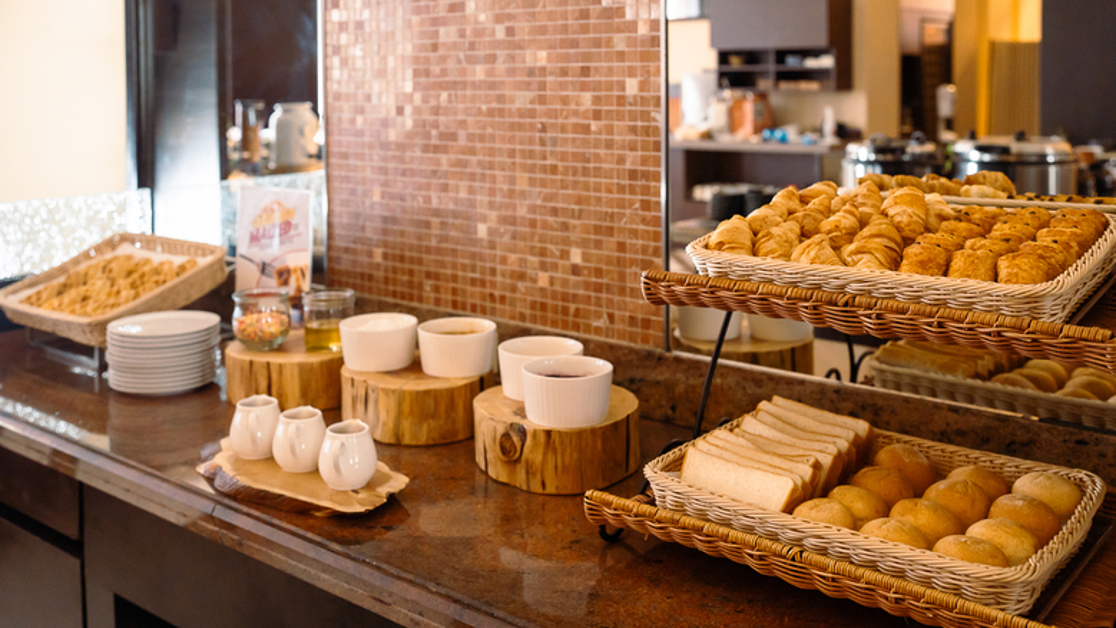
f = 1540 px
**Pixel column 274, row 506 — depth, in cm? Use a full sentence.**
Looking through the camera, pixel column 274, row 506 is about 162.9 centimetres away.

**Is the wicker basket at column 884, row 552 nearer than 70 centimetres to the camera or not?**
No.

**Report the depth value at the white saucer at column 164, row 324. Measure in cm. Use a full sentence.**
Along the camera's viewing axis, the white saucer at column 164, row 324 is 208.5 centimetres out.

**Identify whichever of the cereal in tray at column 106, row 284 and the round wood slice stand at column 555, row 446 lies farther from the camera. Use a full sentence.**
Out of the cereal in tray at column 106, row 284 and the round wood slice stand at column 555, row 446, the one further from the camera is the cereal in tray.

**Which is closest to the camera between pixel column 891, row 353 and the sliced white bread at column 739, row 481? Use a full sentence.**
From the camera's viewpoint, the closer of pixel column 891, row 353 and the sliced white bread at column 739, row 481 is the sliced white bread at column 739, row 481.

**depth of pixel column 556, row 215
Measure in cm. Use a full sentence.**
Looking through the camera, pixel column 556, row 215 is about 197.5 centimetres away.

